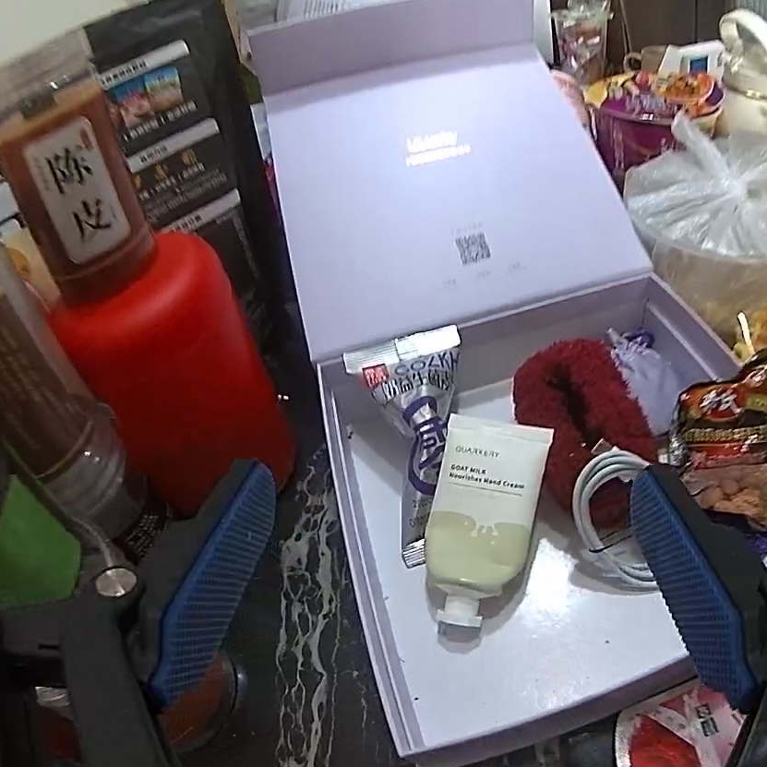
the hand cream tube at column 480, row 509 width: 51 millimetres.
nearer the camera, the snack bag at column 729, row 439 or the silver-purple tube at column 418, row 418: The snack bag.
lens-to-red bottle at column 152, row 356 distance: 228 millimetres.
